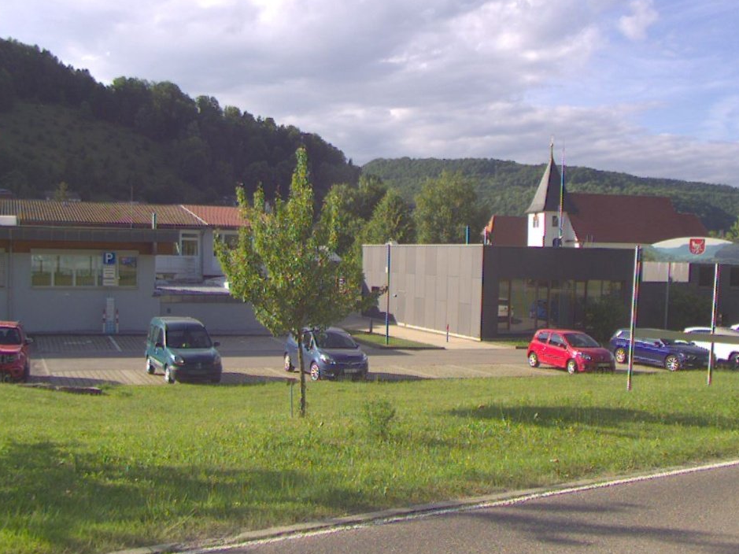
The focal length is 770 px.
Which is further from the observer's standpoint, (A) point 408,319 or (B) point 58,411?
(A) point 408,319

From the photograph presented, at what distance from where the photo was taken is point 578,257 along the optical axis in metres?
45.1

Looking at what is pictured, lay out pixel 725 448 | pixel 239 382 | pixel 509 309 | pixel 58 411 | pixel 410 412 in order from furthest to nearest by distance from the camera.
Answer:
pixel 509 309
pixel 239 382
pixel 58 411
pixel 410 412
pixel 725 448

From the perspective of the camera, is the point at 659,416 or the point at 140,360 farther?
the point at 140,360

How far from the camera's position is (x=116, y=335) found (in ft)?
110

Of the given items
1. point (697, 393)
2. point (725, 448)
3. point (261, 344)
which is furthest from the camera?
point (261, 344)

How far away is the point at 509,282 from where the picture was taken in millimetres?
43850

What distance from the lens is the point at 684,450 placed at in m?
8.14

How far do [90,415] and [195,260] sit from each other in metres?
43.8

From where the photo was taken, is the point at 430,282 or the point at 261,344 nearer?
the point at 261,344

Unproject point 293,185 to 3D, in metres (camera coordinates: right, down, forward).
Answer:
(-1.33, -1.52, 13.37)

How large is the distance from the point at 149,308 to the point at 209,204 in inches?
1053

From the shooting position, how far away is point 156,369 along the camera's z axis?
24.2 meters

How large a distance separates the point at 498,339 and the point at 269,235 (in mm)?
28968

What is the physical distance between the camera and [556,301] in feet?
148

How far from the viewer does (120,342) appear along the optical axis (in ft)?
105

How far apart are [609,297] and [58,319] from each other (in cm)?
2896

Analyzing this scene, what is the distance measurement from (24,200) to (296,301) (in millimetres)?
48532

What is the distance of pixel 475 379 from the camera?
74.7 feet

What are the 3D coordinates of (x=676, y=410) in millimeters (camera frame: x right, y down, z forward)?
(4826, 2048, 12750)

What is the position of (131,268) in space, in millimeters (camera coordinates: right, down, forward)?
(-12961, -434, 40998)

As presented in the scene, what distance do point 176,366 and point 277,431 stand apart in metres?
12.9

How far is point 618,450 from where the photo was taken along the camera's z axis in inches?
308
